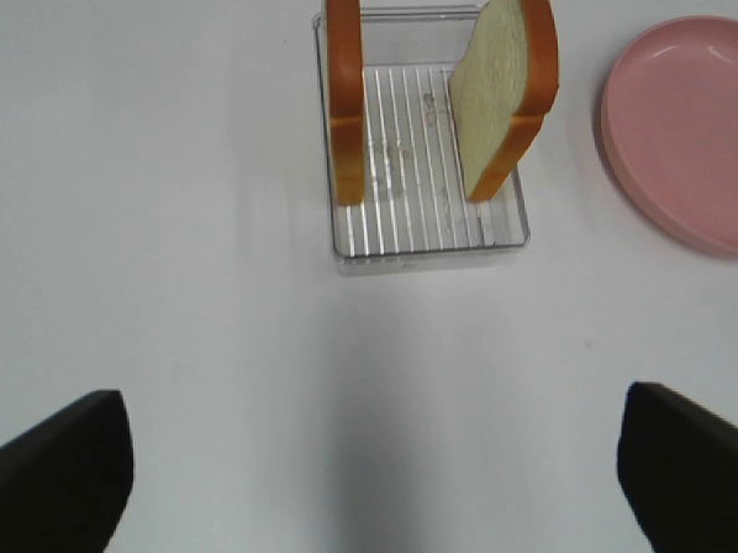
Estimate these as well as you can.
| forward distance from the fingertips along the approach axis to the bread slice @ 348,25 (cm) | 26.3 |
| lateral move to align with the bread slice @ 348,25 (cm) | left 1.1 |
